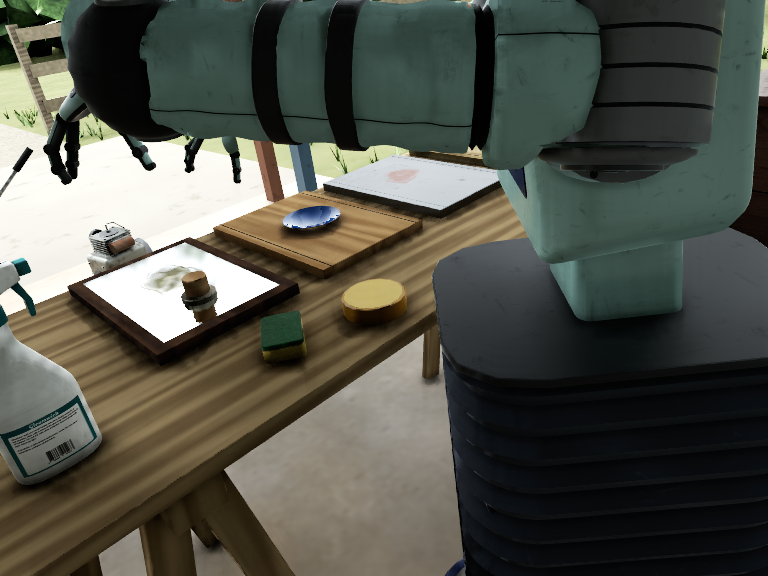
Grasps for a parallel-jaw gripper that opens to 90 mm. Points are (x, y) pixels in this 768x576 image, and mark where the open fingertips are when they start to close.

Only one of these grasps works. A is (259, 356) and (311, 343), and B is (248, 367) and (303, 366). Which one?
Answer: A

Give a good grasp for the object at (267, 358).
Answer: [[258, 346], [310, 335]]

